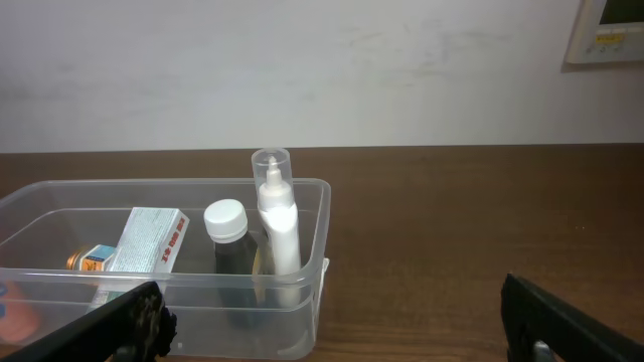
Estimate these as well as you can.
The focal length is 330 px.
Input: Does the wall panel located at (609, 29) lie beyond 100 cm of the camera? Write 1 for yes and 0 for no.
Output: 0
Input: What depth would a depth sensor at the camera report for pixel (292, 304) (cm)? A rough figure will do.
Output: Maybe 22 cm.
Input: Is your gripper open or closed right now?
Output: My gripper is open, with its two fingers spread wide apart.
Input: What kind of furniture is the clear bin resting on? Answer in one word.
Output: Table
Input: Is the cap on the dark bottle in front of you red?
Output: No, it's white.
